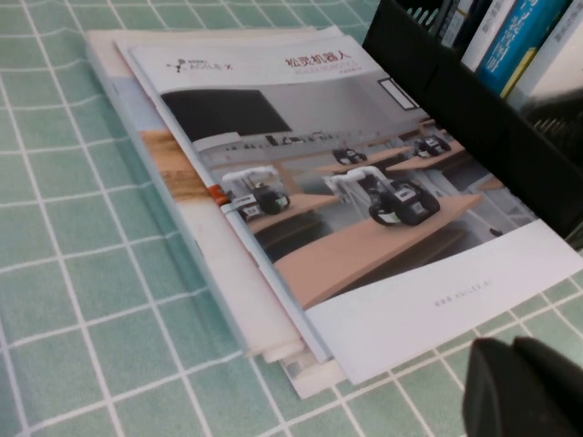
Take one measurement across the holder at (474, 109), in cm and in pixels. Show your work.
Actual span: about 5.1 cm
Edge pixels: (457, 139), (497, 95)
Span in the image = sqrt((497 - 457)^2 + (139 - 95)^2) = 59 px
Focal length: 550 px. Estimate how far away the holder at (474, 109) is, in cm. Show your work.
Depth = focal length * actual span / span in the image = 550 * 5.1 / 59 = 47.5 cm
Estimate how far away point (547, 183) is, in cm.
40.9
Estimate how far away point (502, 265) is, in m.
0.36
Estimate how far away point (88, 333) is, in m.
0.30
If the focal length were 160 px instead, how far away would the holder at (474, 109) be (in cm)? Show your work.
Depth = focal length * actual span / span in the image = 160 * 5.1 / 59 = 13.8 cm
